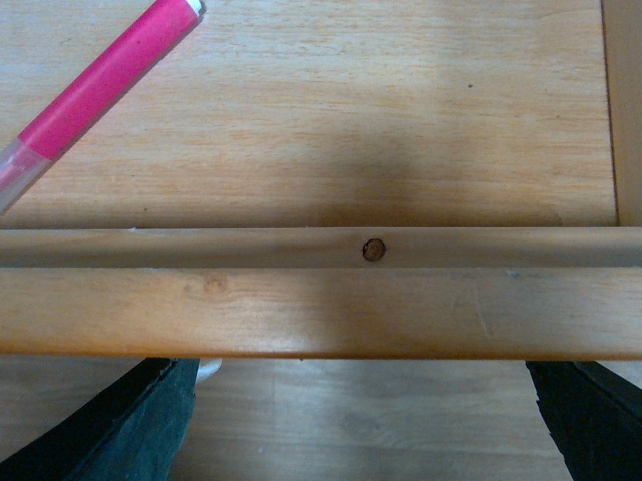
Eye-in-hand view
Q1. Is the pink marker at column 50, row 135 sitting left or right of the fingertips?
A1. My answer: left.

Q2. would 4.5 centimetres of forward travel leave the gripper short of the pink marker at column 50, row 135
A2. Yes

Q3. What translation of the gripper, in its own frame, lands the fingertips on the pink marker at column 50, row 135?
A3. Shift 10.6 centimetres to the left, 3.3 centimetres up and 6.7 centimetres forward.

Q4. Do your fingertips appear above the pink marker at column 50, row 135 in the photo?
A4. No.

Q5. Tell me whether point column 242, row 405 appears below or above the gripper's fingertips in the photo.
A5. In the photo, point column 242, row 405 is below the gripper's fingertips.

